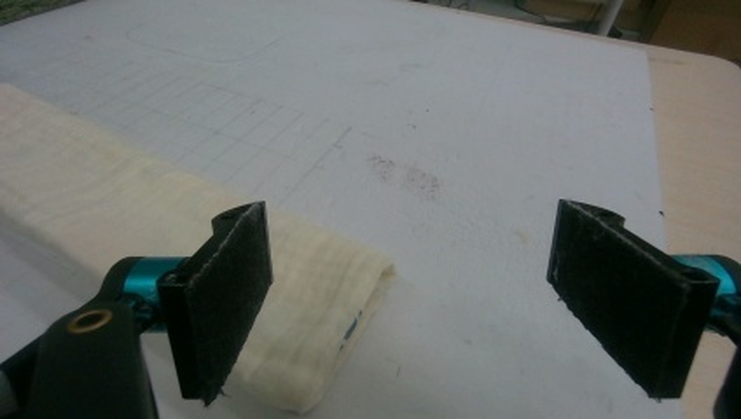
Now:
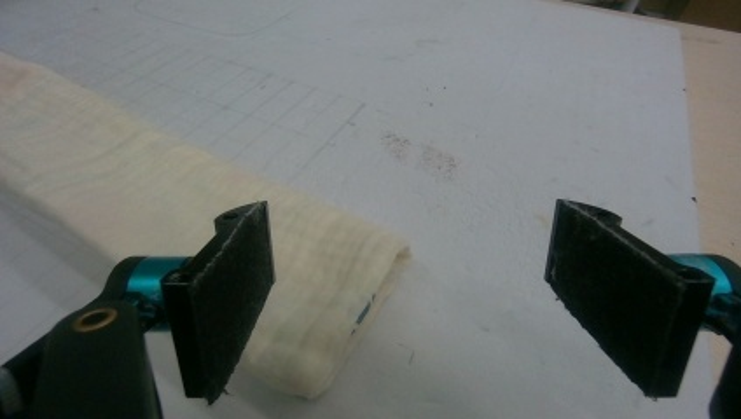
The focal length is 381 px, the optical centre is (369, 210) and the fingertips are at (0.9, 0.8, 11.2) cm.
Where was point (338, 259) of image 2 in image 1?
[326, 278]
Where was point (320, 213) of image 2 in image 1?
[309, 234]
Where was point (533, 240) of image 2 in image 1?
[513, 255]
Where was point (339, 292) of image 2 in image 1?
[328, 310]
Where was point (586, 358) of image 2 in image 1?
[563, 368]
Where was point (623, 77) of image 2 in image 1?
[595, 97]
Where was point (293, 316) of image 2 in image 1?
[284, 334]
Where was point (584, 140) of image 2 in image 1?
[559, 158]
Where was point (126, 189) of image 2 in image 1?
[122, 215]
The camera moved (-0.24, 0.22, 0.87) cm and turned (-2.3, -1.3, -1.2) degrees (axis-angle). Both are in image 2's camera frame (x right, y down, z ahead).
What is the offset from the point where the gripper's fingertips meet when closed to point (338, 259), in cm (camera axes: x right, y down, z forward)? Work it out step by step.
Same point in image 1: (326, 278)
Lens distortion: small
Corrected for the turn = (326, 278) rotated by (2.3, 1.3, 1.2) degrees = (334, 261)
Disparity in x = 334 − 338 = -4 px, too small to triangulate
Depth ≈ 15.6 cm
Right of the camera = (x − centre x) × depth ÷ focal length = (338 − 369) × 15.6 ÷ 381 = -1.3 cm
Down from the camera = (y − centre y) × depth ÷ focal length = (259 − 210) × 15.6 ÷ 381 = 2.0 cm
Offset = (right, down, depth) − fingertips = (-1.3, 2.0, 15.6) − (0.9, 0.8, 11.2) = (-2.2, 1.2, 4.4) cm
Between the fingers? no
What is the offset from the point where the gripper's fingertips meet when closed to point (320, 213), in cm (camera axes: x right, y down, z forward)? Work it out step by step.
Same point in image 1: (309, 234)
Lens distortion: small
Corrected for the turn = (309, 234) rotated by (2.3, 1.3, 1.2) degrees = (318, 217)
Disparity in y = 217 − 213 = 4 px, too small to triangulate
Depth ≈ 17.2 cm
Right of the camera = (x − centre x) × depth ÷ focal length = (320 − 369) × 17.2 ÷ 381 = -2.2 cm
Down from the camera = (y − centre y) × depth ÷ focal length = (213 − 210) × 17.2 ÷ 381 = 0.1 cm
Offset = (right, down, depth) − fingertips = (-2.2, 0.1, 17.2) − (0.9, 0.8, 11.2) = (-3.1, -0.7, 6.0) cm
Between the fingers? no
